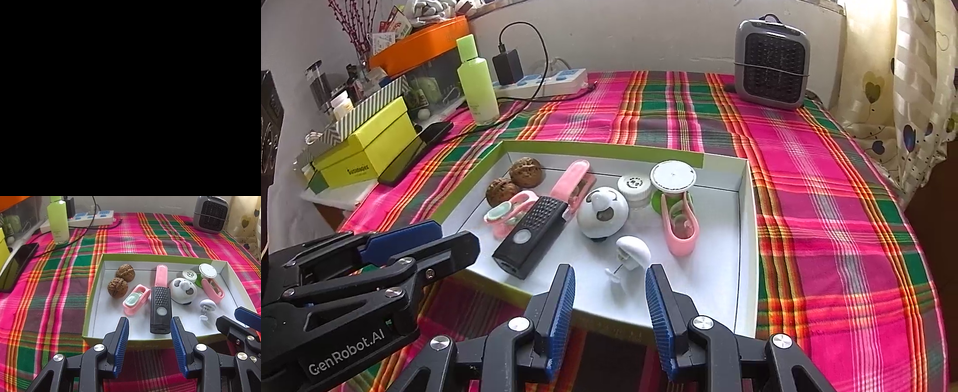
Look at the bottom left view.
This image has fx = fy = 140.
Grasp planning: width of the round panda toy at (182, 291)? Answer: 4.6 cm.
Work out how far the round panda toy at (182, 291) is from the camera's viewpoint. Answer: 20.5 cm.
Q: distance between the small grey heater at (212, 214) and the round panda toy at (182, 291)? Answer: 33.6 cm.
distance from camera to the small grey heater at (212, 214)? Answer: 38.1 cm.
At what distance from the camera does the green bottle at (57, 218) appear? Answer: 25.0 cm.
